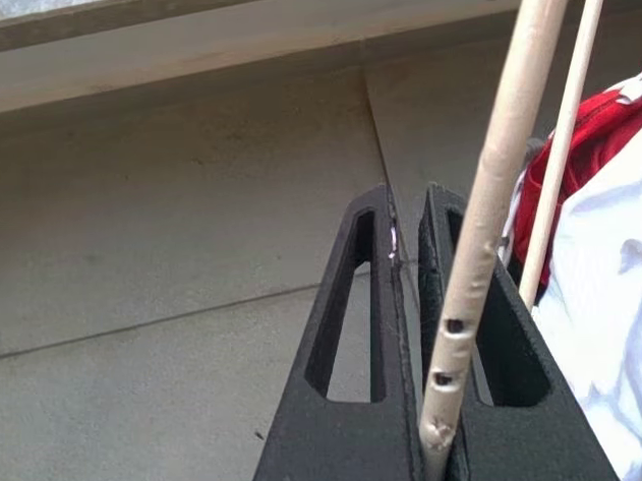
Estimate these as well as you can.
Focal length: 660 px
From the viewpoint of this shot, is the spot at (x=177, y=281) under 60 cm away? no
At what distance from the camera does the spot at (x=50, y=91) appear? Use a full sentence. The distance from the camera to the spot at (x=50, y=91) is 67.6 cm.
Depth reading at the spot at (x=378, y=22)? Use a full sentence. The distance between the camera and the spot at (x=378, y=22) comes out to 68.4 cm.
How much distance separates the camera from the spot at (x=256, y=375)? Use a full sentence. The distance from the camera to the spot at (x=256, y=375) is 74.3 cm.
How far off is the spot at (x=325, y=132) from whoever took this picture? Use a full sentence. The depth at the spot at (x=325, y=132) is 76.5 cm.
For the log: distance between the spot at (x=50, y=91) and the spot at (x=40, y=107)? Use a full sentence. The 3D distance between the spot at (x=50, y=91) and the spot at (x=40, y=107) comes to 3.9 cm.
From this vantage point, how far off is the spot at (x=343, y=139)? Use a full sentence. The depth at the spot at (x=343, y=139) is 76.5 cm.
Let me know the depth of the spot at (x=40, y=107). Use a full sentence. The depth of the spot at (x=40, y=107) is 70.6 cm.
